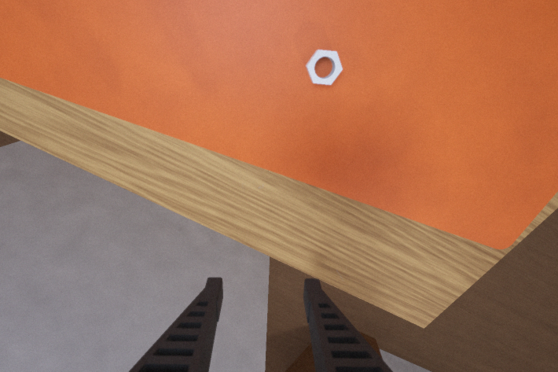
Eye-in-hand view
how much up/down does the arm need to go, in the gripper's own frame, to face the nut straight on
up 0.122 metres

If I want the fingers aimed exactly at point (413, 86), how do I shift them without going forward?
right 0.099 metres / up 0.111 metres

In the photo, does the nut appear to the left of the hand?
no

